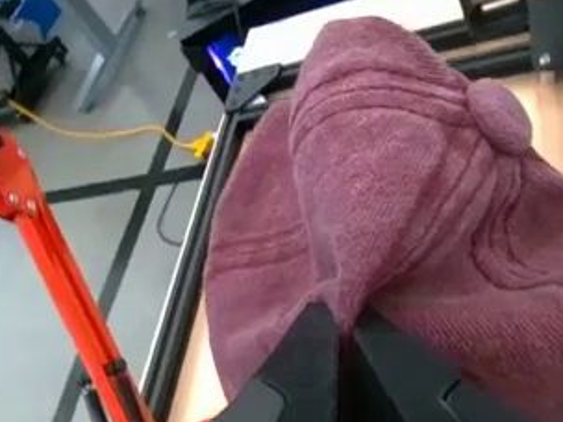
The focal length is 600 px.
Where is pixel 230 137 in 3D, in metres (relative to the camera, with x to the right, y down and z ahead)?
(-0.055, -0.079, 0.657)

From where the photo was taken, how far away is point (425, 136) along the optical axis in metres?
0.117

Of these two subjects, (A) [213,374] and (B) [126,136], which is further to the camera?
(B) [126,136]

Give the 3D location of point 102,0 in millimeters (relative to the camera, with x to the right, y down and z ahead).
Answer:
(-964, -1133, 3279)

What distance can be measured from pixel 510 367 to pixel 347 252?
0.035 metres

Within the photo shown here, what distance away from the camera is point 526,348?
10.4cm

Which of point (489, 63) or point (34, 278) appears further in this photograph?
point (34, 278)

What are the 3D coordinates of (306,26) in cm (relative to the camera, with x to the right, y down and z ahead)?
(3.0, -21.8, 72.0)

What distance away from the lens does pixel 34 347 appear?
6.447ft

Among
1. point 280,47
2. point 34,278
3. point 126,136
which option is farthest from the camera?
point 126,136

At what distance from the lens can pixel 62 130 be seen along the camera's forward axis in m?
2.706

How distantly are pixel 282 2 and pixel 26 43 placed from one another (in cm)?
222.2

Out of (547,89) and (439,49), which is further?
(439,49)

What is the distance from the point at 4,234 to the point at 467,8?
2429 mm

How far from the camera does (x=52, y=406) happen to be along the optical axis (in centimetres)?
177.6

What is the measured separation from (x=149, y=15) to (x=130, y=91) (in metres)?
0.555

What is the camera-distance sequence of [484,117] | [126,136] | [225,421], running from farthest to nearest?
[126,136]
[484,117]
[225,421]

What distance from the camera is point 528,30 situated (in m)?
0.539

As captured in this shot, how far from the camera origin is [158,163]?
2.257 metres

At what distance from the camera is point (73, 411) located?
1723mm

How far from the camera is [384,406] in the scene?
74mm

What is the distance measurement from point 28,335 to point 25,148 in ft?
3.546

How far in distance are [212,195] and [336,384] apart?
1.806 ft
